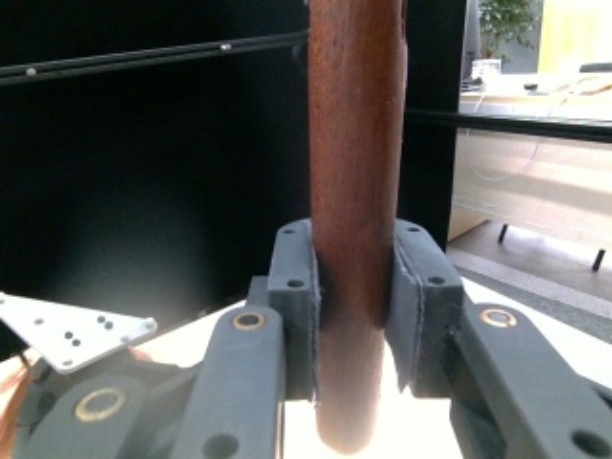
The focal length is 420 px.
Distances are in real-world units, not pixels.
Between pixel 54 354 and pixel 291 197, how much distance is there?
1.33m

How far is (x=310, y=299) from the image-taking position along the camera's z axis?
0.08m

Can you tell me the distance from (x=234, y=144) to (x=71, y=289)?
645 millimetres

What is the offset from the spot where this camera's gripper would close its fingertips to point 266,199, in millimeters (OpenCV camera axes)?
(-150, -112, 1377)

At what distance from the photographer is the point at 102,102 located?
3.597 feet

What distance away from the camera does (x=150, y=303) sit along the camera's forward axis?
1324 millimetres

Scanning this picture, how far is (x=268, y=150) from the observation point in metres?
1.44

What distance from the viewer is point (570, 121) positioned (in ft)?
3.26

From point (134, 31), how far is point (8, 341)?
89.2 centimetres

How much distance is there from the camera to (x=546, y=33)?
3.27 metres

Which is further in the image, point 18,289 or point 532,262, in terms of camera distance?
point 532,262

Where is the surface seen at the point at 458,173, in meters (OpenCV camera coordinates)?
(0.627, -0.233, 1.704)

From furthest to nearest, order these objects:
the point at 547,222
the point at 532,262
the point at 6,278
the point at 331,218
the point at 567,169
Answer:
1. the point at 532,262
2. the point at 547,222
3. the point at 567,169
4. the point at 6,278
5. the point at 331,218

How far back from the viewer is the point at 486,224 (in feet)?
6.94

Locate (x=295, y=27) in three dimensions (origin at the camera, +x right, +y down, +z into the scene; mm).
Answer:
(-35, -672, 1378)

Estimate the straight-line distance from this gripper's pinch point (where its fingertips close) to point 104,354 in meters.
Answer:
0.20

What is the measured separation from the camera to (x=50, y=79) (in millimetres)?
1017

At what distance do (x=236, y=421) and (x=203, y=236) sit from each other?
1.37 metres

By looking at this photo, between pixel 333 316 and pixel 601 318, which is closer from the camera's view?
pixel 333 316

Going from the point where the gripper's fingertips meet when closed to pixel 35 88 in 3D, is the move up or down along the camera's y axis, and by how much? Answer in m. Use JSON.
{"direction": "up", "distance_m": 0.347}

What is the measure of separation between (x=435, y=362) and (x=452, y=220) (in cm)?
204.6

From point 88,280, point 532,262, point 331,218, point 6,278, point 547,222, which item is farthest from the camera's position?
point 532,262

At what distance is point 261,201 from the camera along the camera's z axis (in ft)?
4.84

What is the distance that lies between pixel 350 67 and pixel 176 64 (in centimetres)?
124.5

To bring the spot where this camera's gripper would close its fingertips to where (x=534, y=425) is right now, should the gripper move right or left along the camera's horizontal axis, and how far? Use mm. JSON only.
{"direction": "right", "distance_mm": 18}

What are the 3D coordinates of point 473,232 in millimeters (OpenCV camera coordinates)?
(840, 14, 2074)

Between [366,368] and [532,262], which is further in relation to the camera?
[532,262]
